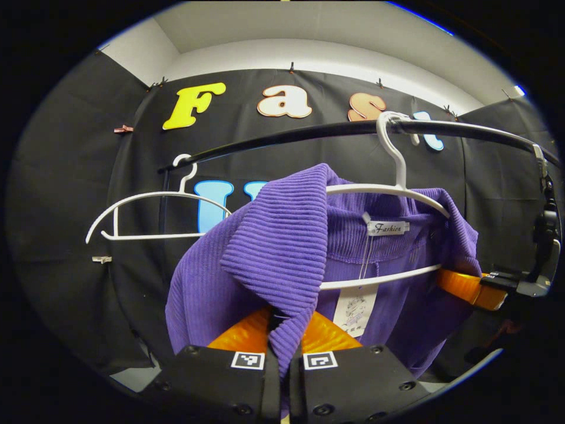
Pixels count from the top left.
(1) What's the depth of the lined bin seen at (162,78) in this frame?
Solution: not in the image
(2) At which pixel can you see a black rail, and how far away, in centimetres?
Solution: (355,129), 17.0 cm
